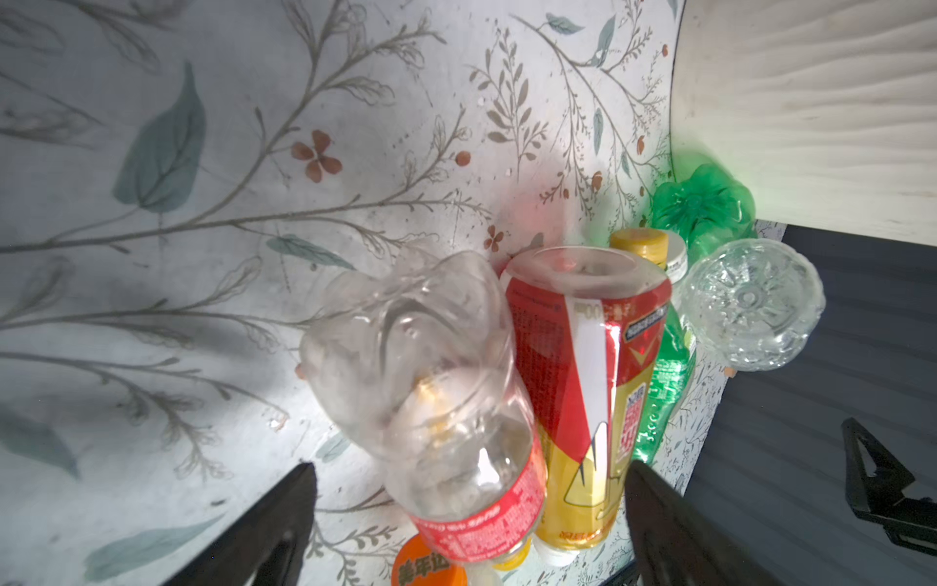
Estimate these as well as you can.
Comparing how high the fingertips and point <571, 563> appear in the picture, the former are higher.
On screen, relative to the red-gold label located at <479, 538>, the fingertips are higher.
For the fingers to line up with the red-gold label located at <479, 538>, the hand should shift 5 mm right.
